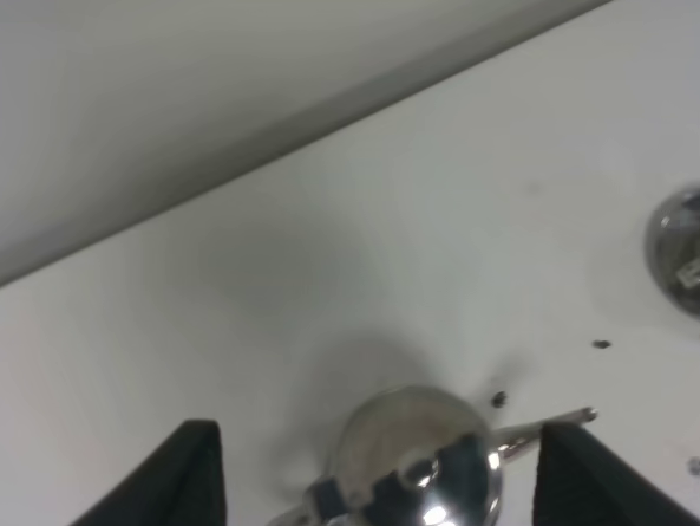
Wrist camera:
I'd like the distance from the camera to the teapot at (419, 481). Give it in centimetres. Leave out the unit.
29.7

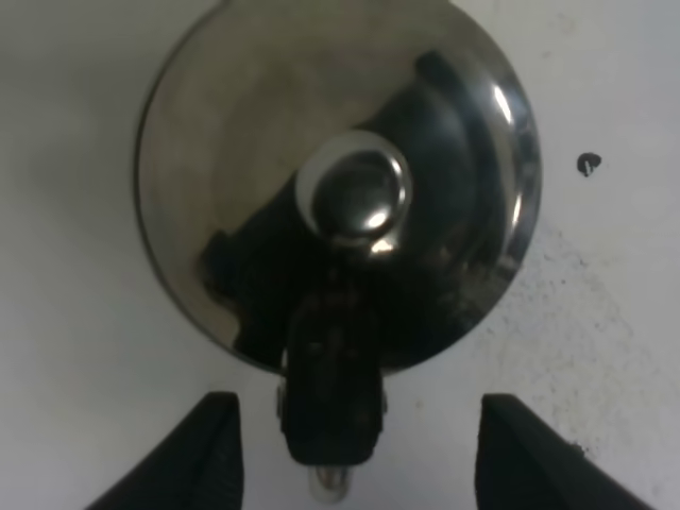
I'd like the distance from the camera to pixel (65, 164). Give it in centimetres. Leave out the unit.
19.9

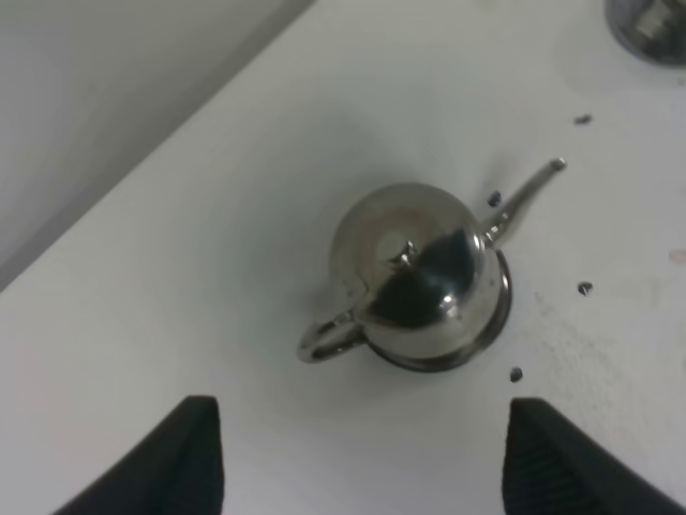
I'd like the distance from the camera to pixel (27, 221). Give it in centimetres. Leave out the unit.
48.3

